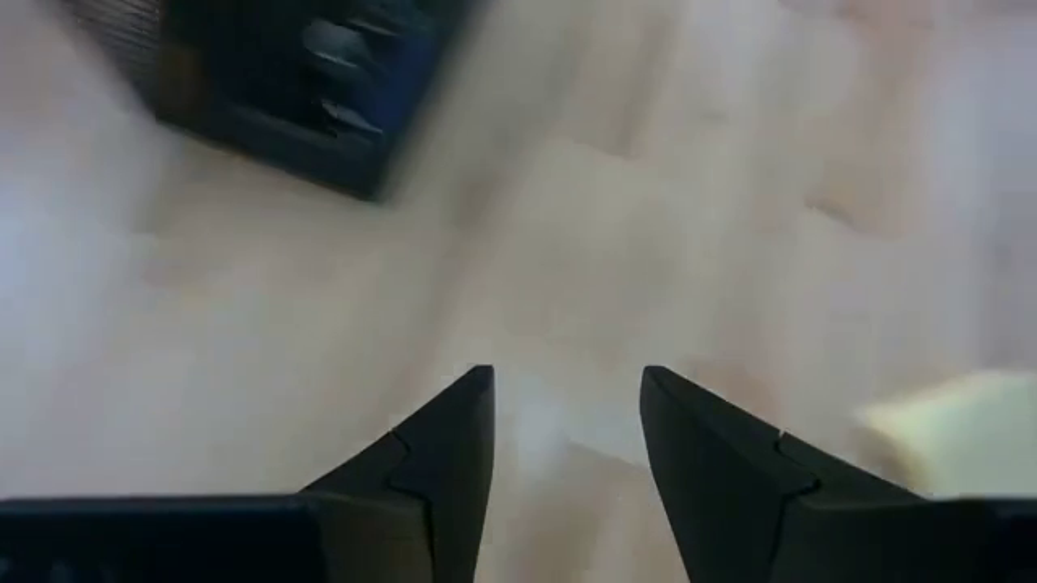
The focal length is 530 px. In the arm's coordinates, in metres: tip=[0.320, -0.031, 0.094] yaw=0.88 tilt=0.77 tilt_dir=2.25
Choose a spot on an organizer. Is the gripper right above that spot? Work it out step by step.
Organizer: pixel (294, 81)
Where the gripper would land: (496, 452)
Offset right in the image ≈ -0.092 m
Offset up in the image ≈ 0.143 m
Image right, in the arm's axes = (cos(yaw), sin(yaw)) = (cos(0.88), sin(0.88)) = (0.637, 0.771)
Image up, in the arm's axes = (-sin(yaw), cos(yaw)) = (-0.771, 0.637)
Move = offset right × image right + offset up × image up = -0.092 × (0.637, 0.771) + 0.143 × (-0.771, 0.637) = (-0.169, 0.020) m
New position = tip + move = (0.320, -0.031) + (-0.169, 0.020) = (0.151, -0.011) m
Distance to move = √((-0.169)² + 0.020²) = 0.170 m
Lined up (within 0.02 m)? 0.170 ≥ 0.02, so no
